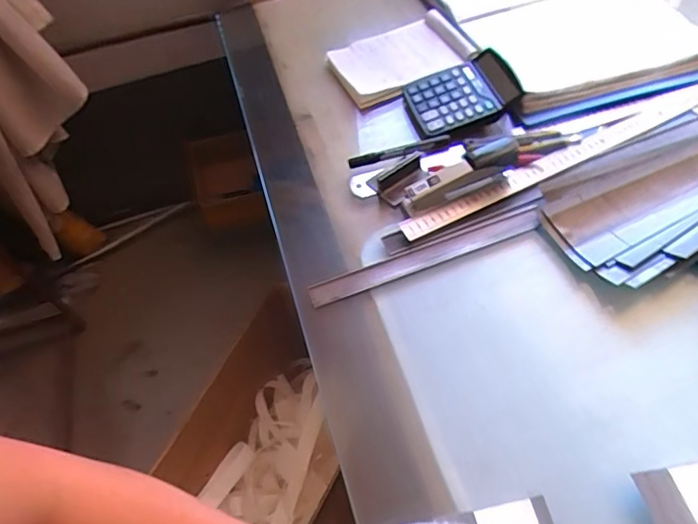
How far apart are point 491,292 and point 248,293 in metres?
1.062

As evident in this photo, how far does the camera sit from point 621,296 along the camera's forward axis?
0.576 m

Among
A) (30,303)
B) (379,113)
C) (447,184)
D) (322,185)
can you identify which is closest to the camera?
(447,184)

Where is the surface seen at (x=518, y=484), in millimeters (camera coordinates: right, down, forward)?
(152, 199, 460)

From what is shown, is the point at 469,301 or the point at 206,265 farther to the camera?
the point at 206,265

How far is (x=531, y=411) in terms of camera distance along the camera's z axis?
0.503m

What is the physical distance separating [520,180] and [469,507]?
398mm

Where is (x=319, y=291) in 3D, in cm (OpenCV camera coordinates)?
(-3.4, 3.4, 58.4)

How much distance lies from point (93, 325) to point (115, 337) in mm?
85

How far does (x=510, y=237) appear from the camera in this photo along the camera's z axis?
24.29 inches

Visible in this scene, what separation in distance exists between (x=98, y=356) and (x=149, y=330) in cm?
15.8

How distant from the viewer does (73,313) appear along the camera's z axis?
5.127 ft

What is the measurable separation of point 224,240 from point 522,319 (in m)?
1.254

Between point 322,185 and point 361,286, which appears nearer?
point 361,286

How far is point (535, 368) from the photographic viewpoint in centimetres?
52.7

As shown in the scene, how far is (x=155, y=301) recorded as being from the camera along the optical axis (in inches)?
63.09

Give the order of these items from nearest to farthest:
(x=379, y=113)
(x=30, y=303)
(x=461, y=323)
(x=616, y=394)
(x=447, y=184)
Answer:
(x=616, y=394)
(x=461, y=323)
(x=447, y=184)
(x=379, y=113)
(x=30, y=303)

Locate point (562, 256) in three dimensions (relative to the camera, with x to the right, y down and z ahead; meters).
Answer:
(0.248, -0.006, 0.597)

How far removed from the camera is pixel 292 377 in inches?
46.13

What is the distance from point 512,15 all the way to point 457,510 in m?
0.845

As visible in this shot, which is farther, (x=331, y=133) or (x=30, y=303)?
(x=30, y=303)

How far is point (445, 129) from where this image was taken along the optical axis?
28.84 inches

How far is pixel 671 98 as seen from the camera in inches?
30.16
